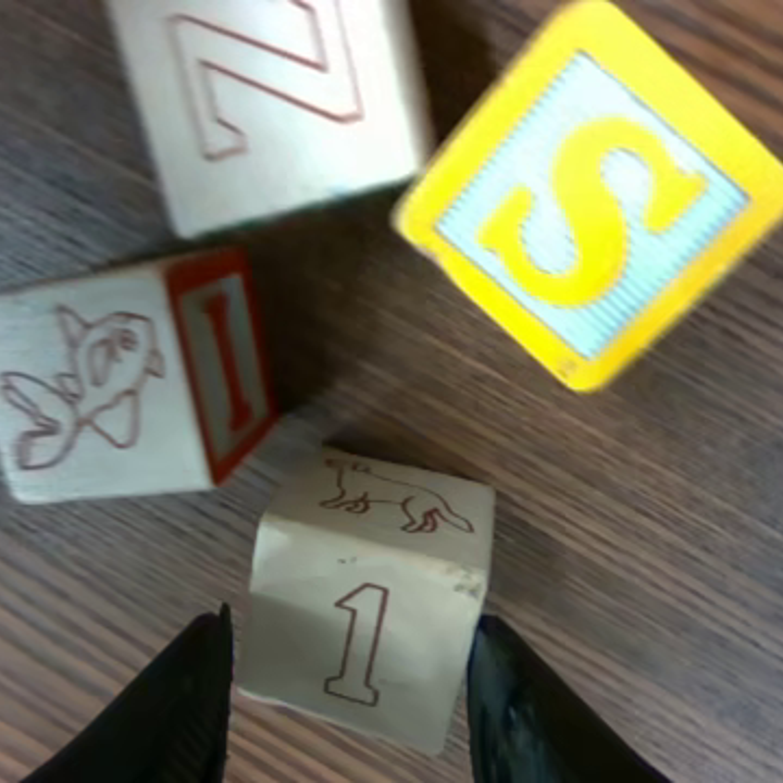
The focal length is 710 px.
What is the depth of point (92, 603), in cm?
13.7
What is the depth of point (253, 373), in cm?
10.8
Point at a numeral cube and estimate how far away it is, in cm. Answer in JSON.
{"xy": [373, 544], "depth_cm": 9.0}
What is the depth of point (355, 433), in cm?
11.6
